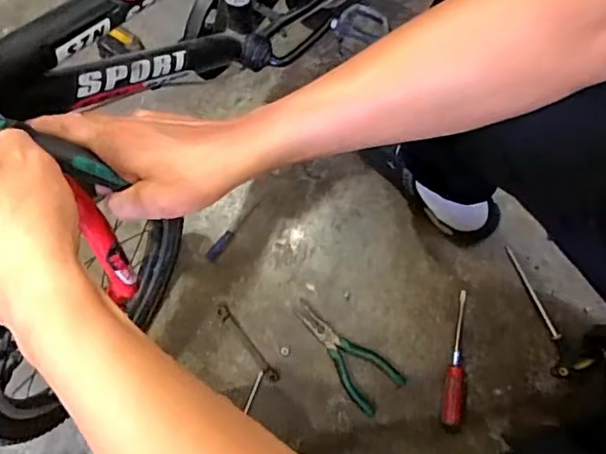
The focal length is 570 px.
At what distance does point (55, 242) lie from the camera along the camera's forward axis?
0.910ft

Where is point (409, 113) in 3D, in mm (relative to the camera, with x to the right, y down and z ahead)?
(70, -75, 373)

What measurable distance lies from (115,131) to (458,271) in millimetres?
631

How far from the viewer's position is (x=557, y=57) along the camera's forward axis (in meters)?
0.335

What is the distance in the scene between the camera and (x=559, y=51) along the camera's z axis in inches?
13.08

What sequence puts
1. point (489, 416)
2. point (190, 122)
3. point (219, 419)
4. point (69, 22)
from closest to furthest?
point (219, 419)
point (190, 122)
point (69, 22)
point (489, 416)

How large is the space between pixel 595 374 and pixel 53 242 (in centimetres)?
76.8

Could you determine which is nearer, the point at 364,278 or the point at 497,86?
the point at 497,86

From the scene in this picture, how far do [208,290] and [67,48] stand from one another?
503 millimetres

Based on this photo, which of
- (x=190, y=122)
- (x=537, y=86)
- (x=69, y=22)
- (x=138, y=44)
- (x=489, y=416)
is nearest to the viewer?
(x=537, y=86)

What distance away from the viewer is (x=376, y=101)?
36.9 cm

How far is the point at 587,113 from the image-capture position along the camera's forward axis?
0.427 meters

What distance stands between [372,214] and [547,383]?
35.6cm

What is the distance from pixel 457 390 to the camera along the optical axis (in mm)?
807

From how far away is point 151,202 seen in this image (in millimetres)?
388

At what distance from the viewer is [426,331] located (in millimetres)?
850

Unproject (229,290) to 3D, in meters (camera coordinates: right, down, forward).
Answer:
(-0.115, 0.100, 0.890)

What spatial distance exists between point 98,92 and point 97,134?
0.500 ft

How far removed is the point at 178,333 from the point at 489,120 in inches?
26.41

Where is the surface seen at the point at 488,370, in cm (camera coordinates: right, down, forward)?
(27.3, 21.1, 83.2)

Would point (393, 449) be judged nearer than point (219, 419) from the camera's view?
No

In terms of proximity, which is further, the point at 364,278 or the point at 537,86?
the point at 364,278

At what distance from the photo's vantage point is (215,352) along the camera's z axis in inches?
35.28
